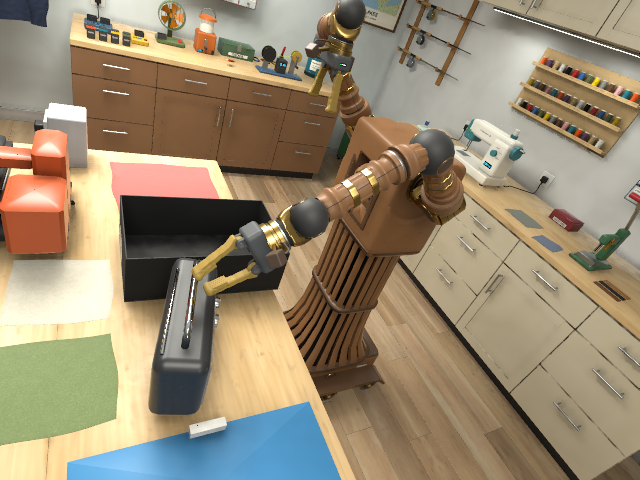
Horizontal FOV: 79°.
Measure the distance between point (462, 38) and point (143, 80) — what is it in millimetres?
2328

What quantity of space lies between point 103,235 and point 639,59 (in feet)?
8.53

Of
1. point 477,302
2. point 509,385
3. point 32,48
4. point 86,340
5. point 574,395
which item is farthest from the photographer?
point 32,48

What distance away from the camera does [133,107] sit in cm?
244.6

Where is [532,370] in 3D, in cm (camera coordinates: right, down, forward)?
(104.2, 64.0, 189.0)

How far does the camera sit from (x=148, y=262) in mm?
772

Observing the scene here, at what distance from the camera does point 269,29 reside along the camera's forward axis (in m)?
3.05

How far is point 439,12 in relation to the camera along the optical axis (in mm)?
3155

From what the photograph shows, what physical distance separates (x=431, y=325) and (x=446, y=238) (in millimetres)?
547

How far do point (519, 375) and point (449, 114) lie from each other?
2.03 m

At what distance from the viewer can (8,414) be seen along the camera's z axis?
0.59m

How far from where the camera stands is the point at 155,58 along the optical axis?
7.599 ft

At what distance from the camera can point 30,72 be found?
262.1cm

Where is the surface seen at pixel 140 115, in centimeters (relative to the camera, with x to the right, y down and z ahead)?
(-116.1, -80.5, 249.3)

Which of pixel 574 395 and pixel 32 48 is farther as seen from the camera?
pixel 32 48

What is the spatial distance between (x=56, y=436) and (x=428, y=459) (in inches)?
60.55

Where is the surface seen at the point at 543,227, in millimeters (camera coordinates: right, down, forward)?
(1191, -67, 2056)

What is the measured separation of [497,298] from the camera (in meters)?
2.05

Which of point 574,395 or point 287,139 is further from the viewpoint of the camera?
point 287,139

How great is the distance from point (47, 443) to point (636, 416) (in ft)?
6.39

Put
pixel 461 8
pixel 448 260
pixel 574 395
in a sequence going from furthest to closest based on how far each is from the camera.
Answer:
1. pixel 461 8
2. pixel 448 260
3. pixel 574 395

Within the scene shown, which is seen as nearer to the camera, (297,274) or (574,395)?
(574,395)

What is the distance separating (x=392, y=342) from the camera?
7.113 ft
